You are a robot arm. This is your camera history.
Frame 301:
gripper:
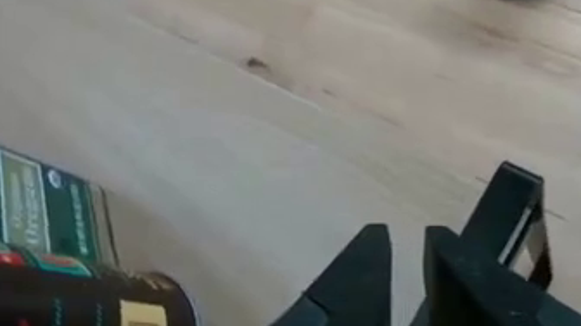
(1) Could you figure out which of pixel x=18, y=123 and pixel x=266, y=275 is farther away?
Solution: pixel x=18, y=123
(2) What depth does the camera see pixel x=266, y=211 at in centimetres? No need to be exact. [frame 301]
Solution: 20
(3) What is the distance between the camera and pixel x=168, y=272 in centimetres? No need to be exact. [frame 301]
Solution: 21
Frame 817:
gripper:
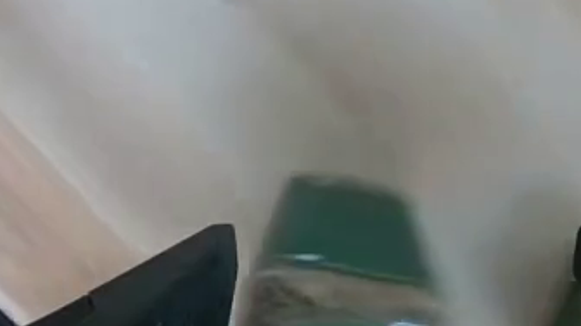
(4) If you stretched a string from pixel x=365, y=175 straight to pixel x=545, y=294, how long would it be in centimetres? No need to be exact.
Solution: 8
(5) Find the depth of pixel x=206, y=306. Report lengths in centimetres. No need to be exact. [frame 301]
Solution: 20
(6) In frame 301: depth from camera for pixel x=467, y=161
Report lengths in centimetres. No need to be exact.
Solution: 33
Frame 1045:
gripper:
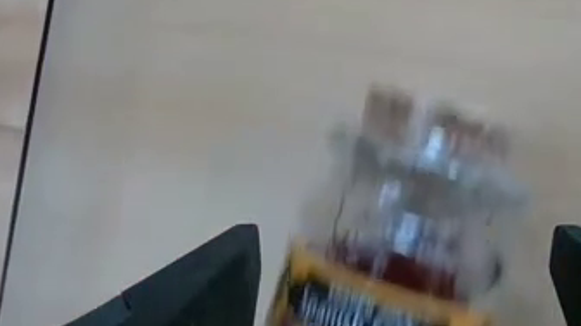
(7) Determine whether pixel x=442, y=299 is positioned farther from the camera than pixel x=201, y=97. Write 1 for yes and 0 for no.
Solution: 0
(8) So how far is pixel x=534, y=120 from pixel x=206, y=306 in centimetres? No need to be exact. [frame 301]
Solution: 22
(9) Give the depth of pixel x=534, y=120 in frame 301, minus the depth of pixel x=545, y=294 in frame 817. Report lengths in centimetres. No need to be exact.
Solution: 12
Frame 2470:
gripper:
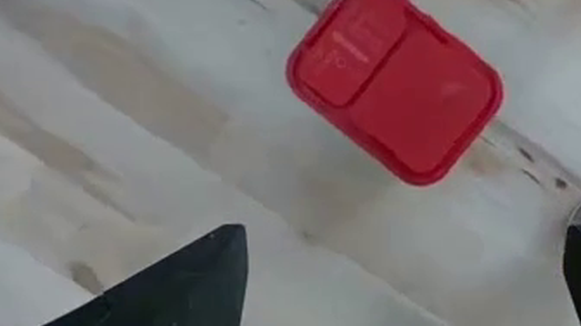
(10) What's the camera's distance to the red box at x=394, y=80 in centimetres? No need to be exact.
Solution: 18
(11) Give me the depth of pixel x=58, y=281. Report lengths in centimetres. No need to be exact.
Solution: 30
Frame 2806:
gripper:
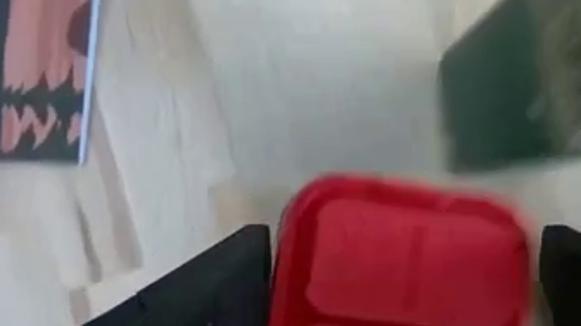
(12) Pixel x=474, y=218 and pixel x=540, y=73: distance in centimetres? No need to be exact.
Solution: 4
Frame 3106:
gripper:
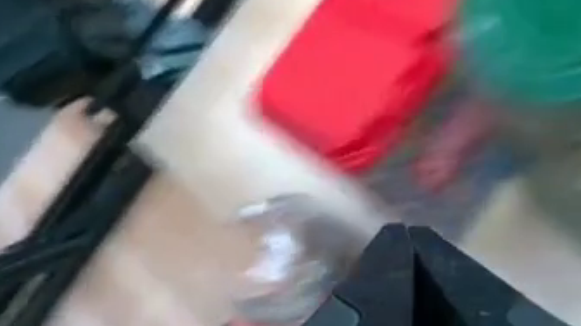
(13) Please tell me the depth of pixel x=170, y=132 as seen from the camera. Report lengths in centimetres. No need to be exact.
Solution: 30
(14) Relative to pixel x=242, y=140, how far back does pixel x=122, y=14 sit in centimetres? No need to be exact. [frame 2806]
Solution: 15
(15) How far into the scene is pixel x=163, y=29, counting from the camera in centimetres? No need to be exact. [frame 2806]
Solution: 33
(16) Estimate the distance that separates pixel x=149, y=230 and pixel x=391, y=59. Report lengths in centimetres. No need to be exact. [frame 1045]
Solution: 8
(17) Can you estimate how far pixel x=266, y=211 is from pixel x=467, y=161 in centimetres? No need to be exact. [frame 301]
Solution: 17
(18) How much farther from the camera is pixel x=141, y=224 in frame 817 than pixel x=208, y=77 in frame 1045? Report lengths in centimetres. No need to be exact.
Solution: 5
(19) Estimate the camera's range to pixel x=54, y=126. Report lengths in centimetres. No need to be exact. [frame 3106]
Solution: 62
